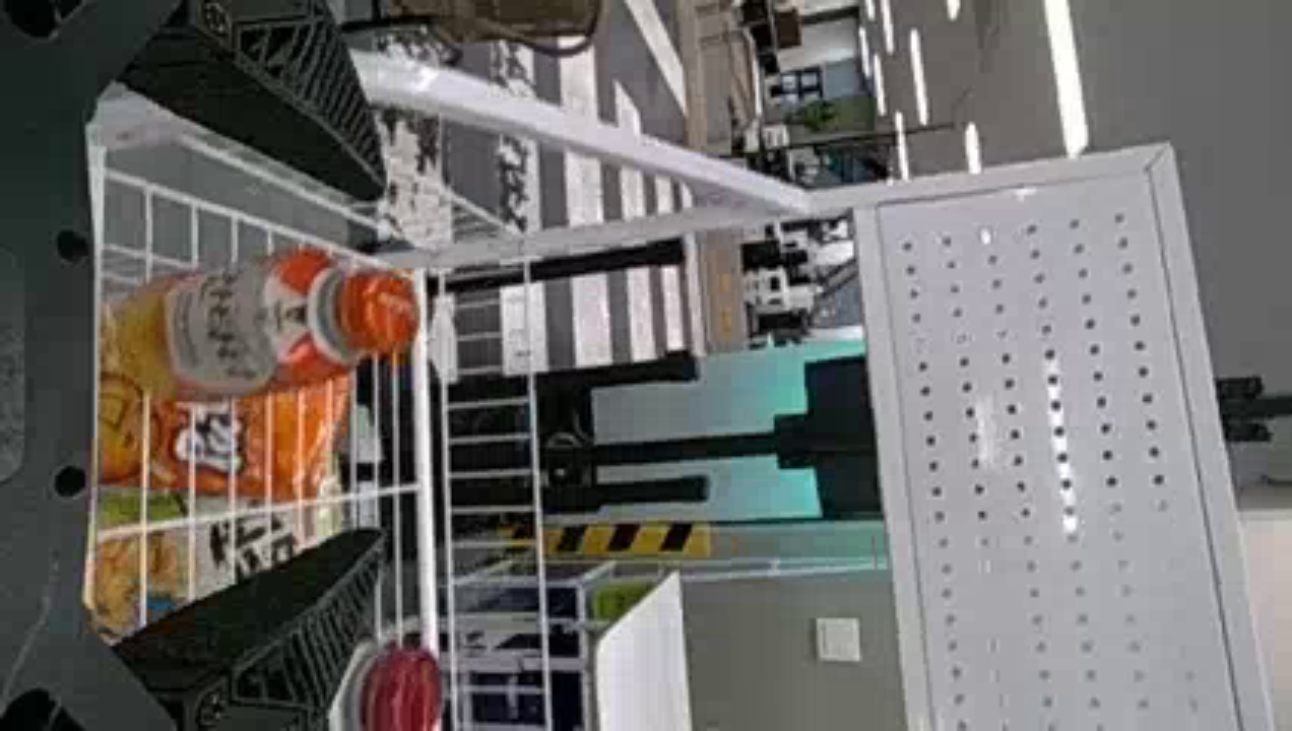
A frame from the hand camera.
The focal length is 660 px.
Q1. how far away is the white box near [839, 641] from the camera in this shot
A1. 197.1 cm

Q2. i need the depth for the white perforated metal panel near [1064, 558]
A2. 39.8 cm

